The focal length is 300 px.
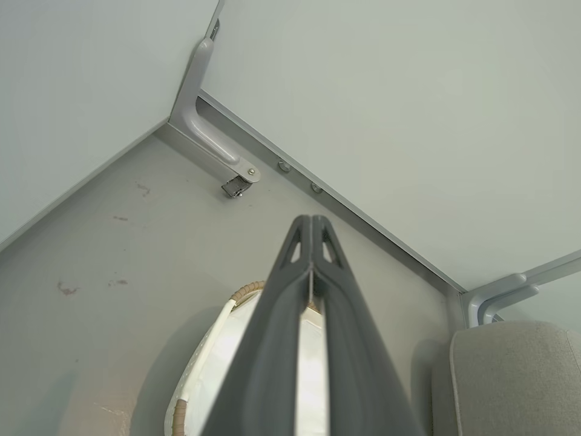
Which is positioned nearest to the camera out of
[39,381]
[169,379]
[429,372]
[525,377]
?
[39,381]

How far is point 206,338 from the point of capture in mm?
324

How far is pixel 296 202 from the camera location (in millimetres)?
760

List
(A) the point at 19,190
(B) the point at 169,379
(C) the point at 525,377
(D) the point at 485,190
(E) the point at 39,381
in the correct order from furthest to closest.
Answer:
(D) the point at 485,190, (C) the point at 525,377, (B) the point at 169,379, (E) the point at 39,381, (A) the point at 19,190

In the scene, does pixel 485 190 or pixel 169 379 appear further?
pixel 485 190

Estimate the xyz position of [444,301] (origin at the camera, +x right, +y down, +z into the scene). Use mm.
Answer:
(481, 260, 904)

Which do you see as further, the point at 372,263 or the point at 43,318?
the point at 372,263

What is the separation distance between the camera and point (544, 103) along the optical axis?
18.73 inches

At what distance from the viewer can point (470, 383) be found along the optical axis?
54.4 cm

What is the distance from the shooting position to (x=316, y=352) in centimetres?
47.0

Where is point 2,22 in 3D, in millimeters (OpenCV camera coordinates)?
(-178, -120, 172)

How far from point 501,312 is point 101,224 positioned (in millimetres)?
1073

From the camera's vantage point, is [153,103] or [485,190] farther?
[485,190]

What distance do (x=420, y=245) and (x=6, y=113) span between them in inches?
32.05

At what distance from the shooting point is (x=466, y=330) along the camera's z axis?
2.093ft

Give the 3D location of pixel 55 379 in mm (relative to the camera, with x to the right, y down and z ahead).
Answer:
(-287, 198, 363)

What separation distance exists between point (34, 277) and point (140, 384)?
0.20m

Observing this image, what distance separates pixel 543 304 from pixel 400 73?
79.6 cm

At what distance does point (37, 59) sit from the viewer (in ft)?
0.71

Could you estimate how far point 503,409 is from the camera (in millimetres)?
473

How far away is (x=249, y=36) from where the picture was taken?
54.1cm

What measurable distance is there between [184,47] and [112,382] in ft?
1.54

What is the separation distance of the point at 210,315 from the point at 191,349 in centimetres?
5.9
